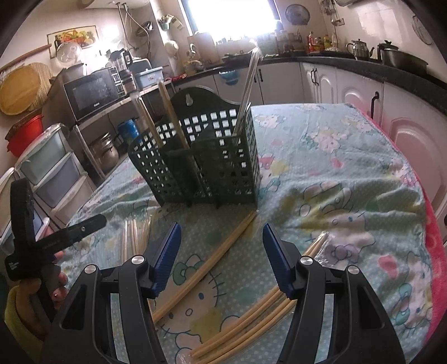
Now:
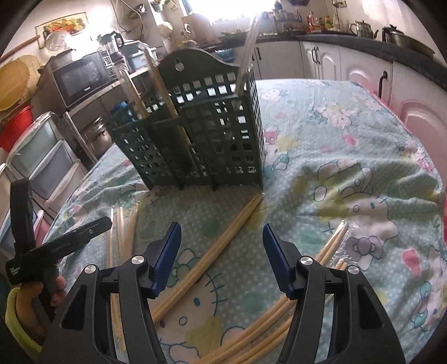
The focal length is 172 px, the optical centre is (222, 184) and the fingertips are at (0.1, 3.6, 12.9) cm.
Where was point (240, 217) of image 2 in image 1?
[238, 230]
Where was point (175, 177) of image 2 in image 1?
[184, 196]
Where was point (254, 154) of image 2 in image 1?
[249, 179]
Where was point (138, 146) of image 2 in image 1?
[153, 168]
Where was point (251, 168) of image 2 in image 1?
[248, 190]
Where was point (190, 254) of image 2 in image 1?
[197, 259]
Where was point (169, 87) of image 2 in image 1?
[180, 118]
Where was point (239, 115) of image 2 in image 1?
[238, 149]
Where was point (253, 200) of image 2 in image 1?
[248, 216]
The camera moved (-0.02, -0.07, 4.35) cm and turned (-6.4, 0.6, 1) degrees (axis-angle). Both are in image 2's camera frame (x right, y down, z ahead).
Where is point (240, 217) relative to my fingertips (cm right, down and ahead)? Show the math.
Match in image 1: (238, 230)
Lens distortion: small
Corrected for the turn = (238, 230) rotated by (6.4, -0.6, -1) degrees = (236, 210)
Parallax in y = 210 - 217 = -7 px, too small to triangulate
Depth ~ 17.1 cm
Right of the camera ~ 1.9 cm
Down from the camera ~ 3.4 cm
From the fingertips = (right, down, depth) - fingertips = (1.9, 3.4, 17.1) - (0.1, 3.6, 12.9) = (1.8, -0.2, 4.2) cm
Between the fingers? no
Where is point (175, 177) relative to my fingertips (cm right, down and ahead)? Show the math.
Match in image 1: (184, 196)
Lens distortion: small
Corrected for the turn = (184, 196) rotated by (6.4, -0.6, -1) degrees = (182, 177)
Parallax in x = 182 - 175 = 7 px, too small to triangulate
Depth ~ 21.9 cm
Right of the camera = (x - centre x) * depth / focal length = (175 - 222) * 21.9 / 172 = -6.0 cm
Down from the camera = (y - centre y) * depth / focal length = (177 - 184) * 21.9 / 172 = -0.9 cm
From the fingertips = (right, down, depth) - fingertips = (-6.0, -0.9, 21.9) - (0.1, 3.6, 12.9) = (-6.1, -4.5, 9.0) cm
Between the fingers? no
